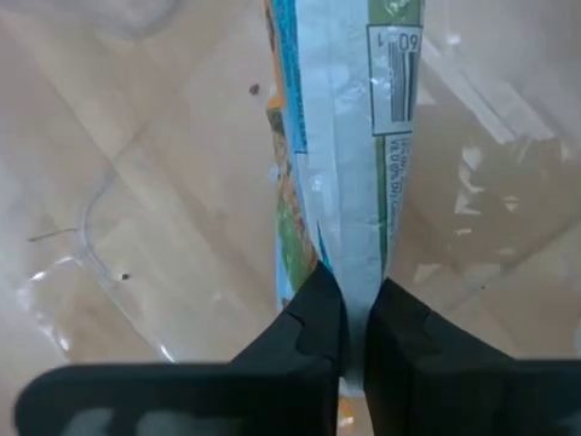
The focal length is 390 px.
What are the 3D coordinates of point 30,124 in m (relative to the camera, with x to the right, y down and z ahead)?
(-0.127, -0.046, 0.194)

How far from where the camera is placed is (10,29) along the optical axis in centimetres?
18.9

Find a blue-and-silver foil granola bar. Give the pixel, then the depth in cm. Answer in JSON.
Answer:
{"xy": [341, 144], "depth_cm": 7.4}

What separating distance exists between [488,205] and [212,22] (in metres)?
0.133

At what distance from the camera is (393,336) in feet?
0.219

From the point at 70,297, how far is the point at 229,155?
11.7 centimetres

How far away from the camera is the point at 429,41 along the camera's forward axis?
0.141 m

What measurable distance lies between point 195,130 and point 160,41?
0.041 m

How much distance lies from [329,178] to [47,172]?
176 millimetres

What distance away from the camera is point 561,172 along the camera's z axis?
5.36 inches

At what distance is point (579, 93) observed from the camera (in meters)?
0.130

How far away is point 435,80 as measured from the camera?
0.466ft

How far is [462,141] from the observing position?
143 millimetres

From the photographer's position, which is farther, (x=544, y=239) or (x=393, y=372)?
(x=544, y=239)

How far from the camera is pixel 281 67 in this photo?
0.077 meters

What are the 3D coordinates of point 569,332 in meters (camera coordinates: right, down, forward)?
(0.107, 0.044, 0.143)

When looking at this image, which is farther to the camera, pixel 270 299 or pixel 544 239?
pixel 270 299

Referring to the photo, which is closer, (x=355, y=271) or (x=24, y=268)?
(x=355, y=271)
